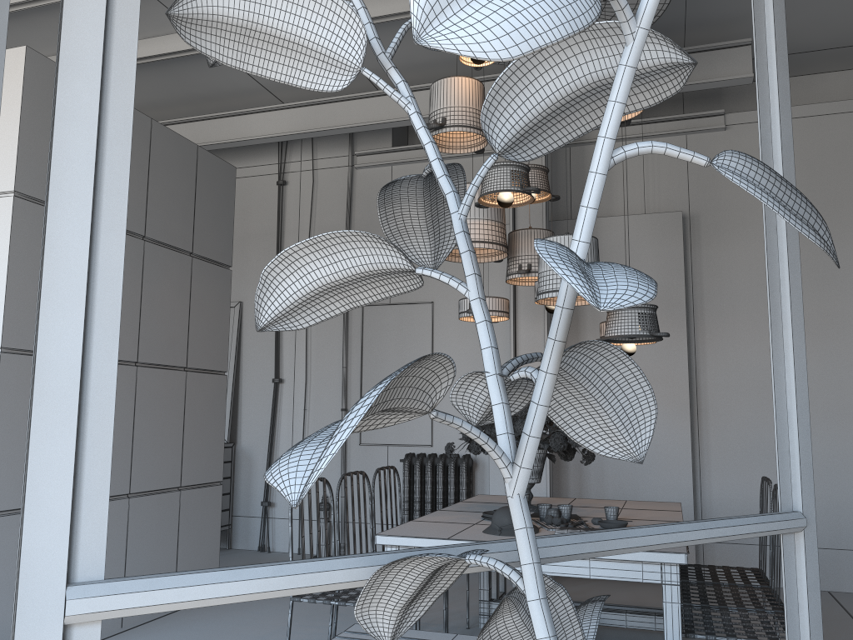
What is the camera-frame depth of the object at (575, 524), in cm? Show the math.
Opposite edges: (535, 525), (591, 526)
Real span parallel to the image plane ≈ 26.2 cm
Span in the image = √((591 − 535)² + (526 − 525)²) = 56 px
Focal length ≈ 740 px
Distance = focal length × real span / span in the image = 740 × 26.2 / 56 = 346.2 cm
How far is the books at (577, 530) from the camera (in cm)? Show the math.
Opposite edges: (553, 531), (600, 530)
Real span parallel to the image plane ≈ 19.8 cm
Span in the image = √((600 − 553)² + (531 − 530)²) = 47 px
Distance = focal length × real span / span in the image = 740 × 19.8 / 47 = 311.7 cm
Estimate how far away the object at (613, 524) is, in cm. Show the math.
Opposite edges: (595, 523), (628, 524)
Real span parallel to the image plane ≈ 14.6 cm
Span in the image = √((628 − 595)² + (524 − 523)²) = 33 px
Distance = focal length × real span / span in the image = 740 × 14.6 / 33 = 327.4 cm
